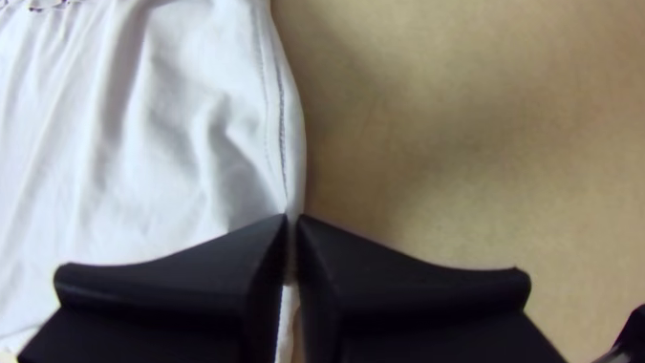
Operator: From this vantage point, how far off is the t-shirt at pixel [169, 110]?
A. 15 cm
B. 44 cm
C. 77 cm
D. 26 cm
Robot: A
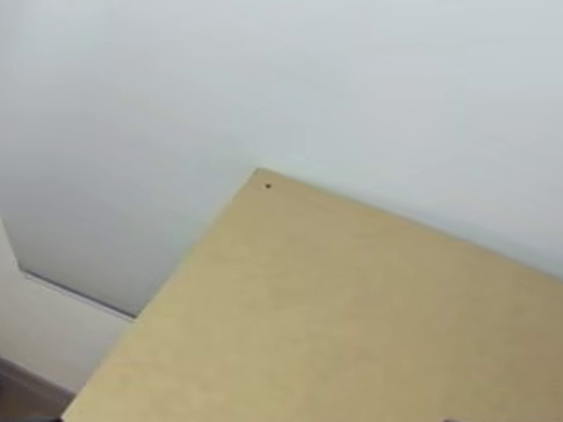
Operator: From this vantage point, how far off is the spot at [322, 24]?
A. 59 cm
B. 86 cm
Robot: A
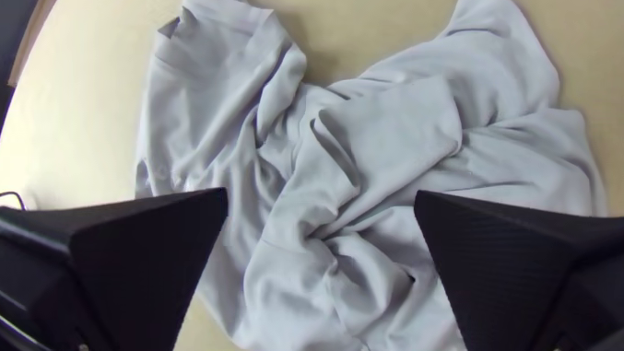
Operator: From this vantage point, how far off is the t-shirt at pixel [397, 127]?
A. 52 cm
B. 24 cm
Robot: B
